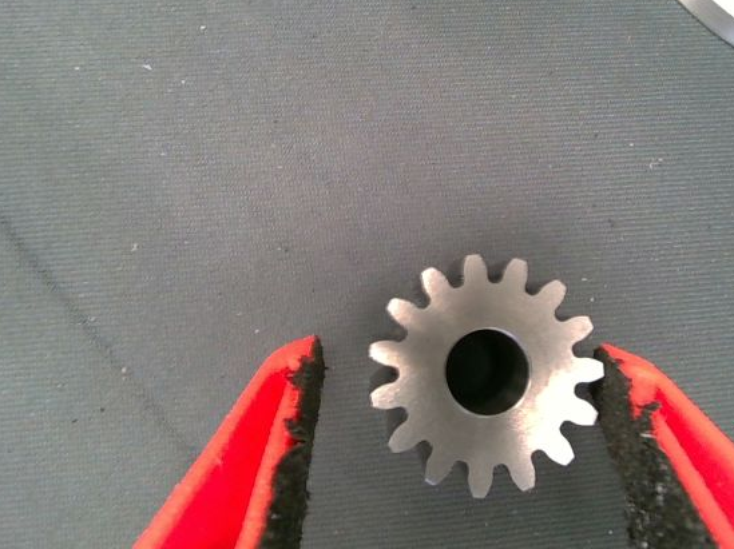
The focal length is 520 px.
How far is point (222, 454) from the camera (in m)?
0.063
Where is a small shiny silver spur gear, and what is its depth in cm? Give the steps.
Pixel: (487, 373)
Edges: (373, 405), (574, 353)
Apparent size = sqrt((574 - 373)^2 + (405 - 353)^2) = 208 px
Real size ≈ 3.5 cm
Distance = focal length * real size / apparent size = 520 * 3.5 / 208 = 8.8 cm
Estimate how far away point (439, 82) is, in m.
0.123
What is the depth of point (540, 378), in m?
0.087
